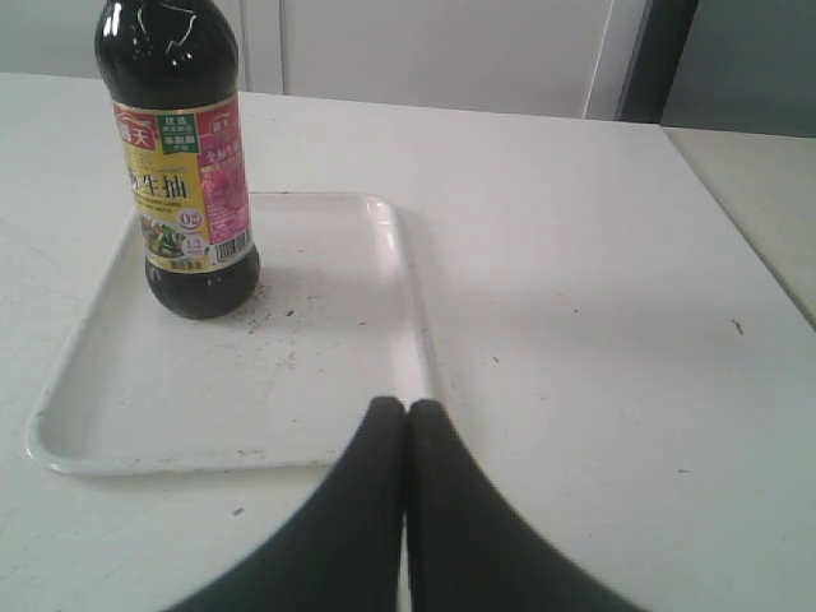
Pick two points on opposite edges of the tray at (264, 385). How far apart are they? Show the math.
Actual size: about 20.1 cm
Edge pixels: (66, 343), (419, 320)
Size in pixels = sqrt((419 - 66)^2 + (343 - 320)^2) = 354 px
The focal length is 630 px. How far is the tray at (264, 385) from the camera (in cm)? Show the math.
Distance from the camera = focal length * actual size / size in pixels = 630 * 20.1 / 354 = 35.8 cm
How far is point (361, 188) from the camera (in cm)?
53.9
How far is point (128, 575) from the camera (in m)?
0.256
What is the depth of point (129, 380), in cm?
34.0
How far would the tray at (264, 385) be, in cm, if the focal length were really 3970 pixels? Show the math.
Distance from the camera = focal length * actual size / size in pixels = 3970 * 20.1 / 354 = 225.4 cm
